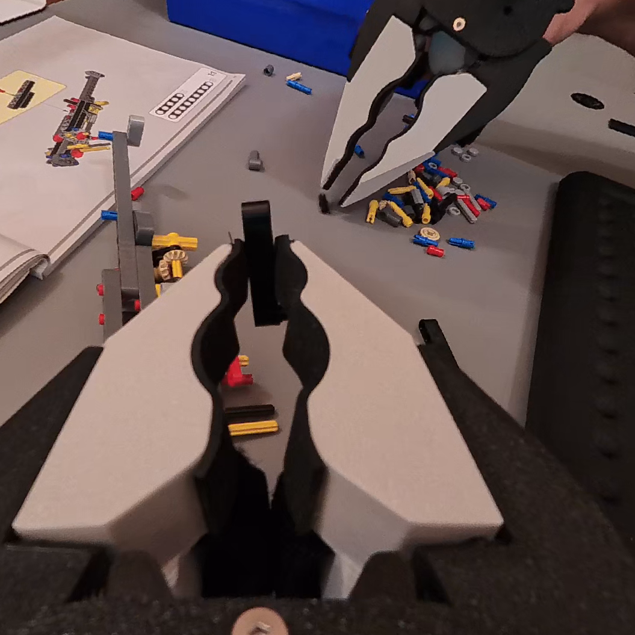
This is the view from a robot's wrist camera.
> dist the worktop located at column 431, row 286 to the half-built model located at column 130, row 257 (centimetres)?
17
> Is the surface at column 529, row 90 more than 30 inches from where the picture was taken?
No.
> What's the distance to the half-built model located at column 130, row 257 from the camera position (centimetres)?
23
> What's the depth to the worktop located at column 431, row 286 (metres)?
0.30
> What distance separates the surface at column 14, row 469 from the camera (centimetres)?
7
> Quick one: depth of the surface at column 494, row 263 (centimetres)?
33
